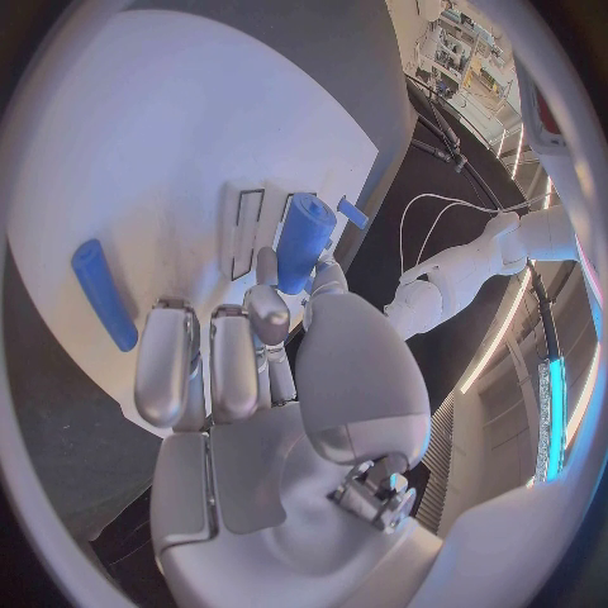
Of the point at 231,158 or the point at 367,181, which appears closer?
the point at 231,158

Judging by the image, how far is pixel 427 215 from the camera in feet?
1.673

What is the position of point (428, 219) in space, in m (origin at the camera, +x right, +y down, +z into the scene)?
(0.501, -0.257, 0.512)

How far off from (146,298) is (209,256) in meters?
0.046

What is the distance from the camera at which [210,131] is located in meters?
0.059

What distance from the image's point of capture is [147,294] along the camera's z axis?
0.076 metres

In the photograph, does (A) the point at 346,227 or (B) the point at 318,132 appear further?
(A) the point at 346,227

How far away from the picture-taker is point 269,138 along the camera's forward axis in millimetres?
87

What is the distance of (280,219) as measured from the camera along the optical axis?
0.124 meters

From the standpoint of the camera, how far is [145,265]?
6.7 cm

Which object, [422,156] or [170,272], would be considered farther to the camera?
[422,156]

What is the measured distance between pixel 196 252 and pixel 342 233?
0.316 metres

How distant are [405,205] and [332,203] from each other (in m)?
0.553

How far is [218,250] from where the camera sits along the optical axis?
0.107 meters

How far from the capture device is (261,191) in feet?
0.313

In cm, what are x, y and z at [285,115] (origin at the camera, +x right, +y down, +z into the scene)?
(-0.8, -9.6, 8.4)

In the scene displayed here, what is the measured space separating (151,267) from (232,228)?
2.04 inches
